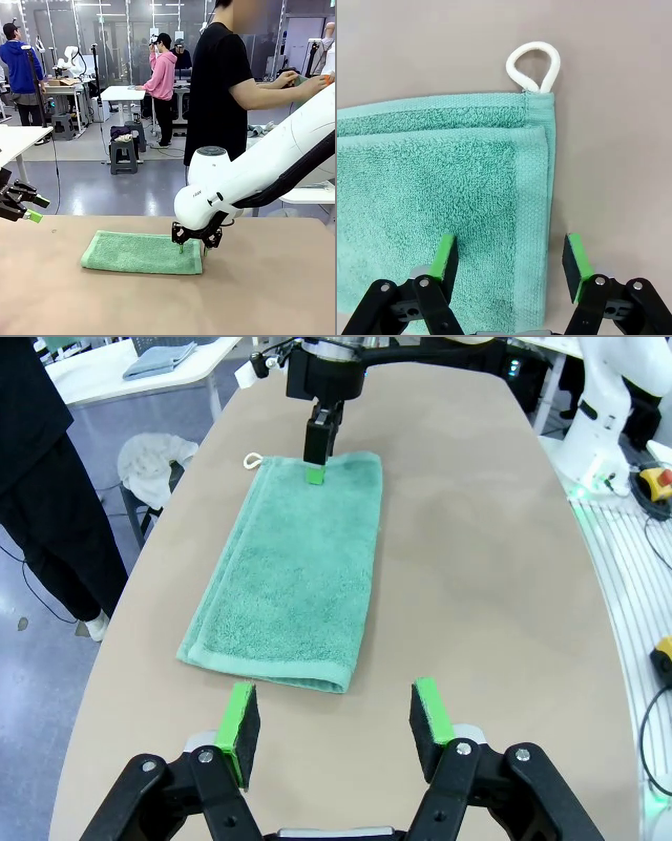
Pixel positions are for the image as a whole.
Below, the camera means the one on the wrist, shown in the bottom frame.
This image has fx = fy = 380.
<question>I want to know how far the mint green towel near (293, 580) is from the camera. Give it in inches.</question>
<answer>It's roughly 16.4 inches from the lens.</answer>
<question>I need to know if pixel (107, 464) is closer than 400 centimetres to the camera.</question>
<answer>Yes.</answer>
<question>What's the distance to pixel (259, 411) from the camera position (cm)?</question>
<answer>Roughly 64.1 centimetres from the viewpoint.</answer>
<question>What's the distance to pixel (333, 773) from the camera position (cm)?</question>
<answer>Close to 30.5 centimetres.</answer>
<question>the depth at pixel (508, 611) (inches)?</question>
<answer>About 15.5 inches.</answer>
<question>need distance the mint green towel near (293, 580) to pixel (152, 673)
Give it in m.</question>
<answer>I'd say 0.184 metres.</answer>
